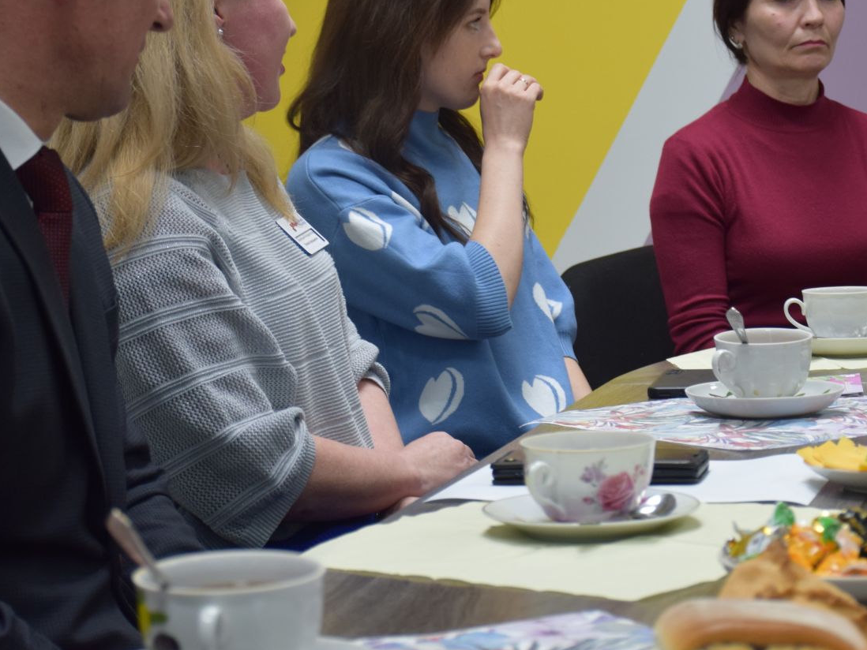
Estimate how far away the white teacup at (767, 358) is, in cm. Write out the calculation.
Edges: (711, 362), (809, 362)
Actual span ≈ 10.0 cm
Apparent span = 809 - 711 = 98 px
Focal length ≈ 1380 px
Depth = focal length * actual span / apparent span = 1380 * 10.0 / 98 = 140.8 cm
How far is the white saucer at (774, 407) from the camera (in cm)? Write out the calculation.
Edges: (687, 396), (842, 392)
Actual span ≈ 15.4 cm
Apparent span = sqrt((842 - 687)^2 + (396 - 392)^2) = 155 px
Depth = focal length * actual span / apparent span = 1380 * 15.4 / 155 = 137.1 cm
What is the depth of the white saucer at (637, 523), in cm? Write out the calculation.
Edges: (486, 515), (698, 508)
Actual span ≈ 14.5 cm
Apparent span = sqrt((698 - 486)^2 + (515 - 508)^2) = 212 px
Depth = focal length * actual span / apparent span = 1380 * 14.5 / 212 = 94.4 cm
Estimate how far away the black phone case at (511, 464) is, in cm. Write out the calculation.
Edges: (490, 464), (709, 462)
Actual span ≈ 17.6 cm
Apparent span = sqrt((709 - 490)^2 + (464 - 462)^2) = 219 px
Depth = focal length * actual span / apparent span = 1380 * 17.6 / 219 = 110.9 cm
